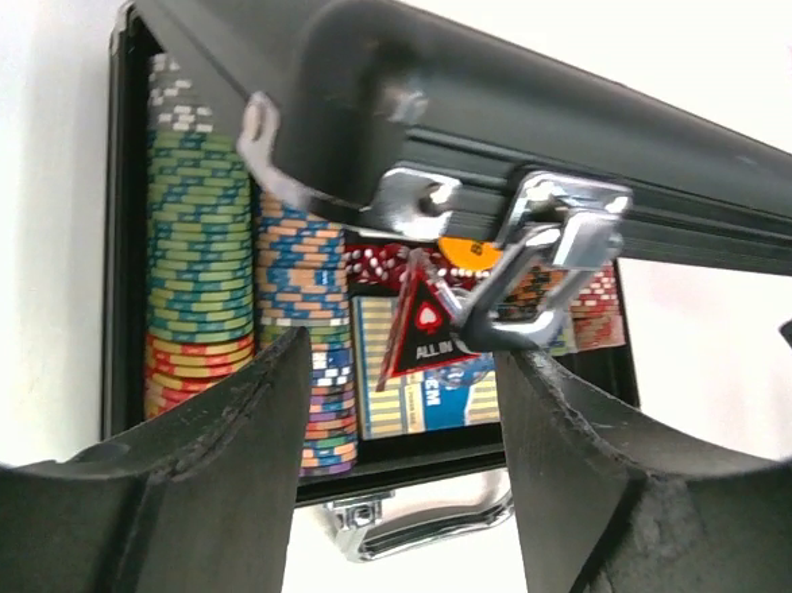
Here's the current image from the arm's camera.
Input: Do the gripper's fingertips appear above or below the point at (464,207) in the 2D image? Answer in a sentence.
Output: The gripper's fingertips appear below the point at (464,207) in the 2D image.
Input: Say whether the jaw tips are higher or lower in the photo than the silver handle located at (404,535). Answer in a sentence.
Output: In the photo, the jaw tips appear higher than the silver handle located at (404,535).
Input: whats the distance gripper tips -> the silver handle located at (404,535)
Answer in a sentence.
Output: Distance from the claw tips to the silver handle located at (404,535) is estimated at 174 millimetres.
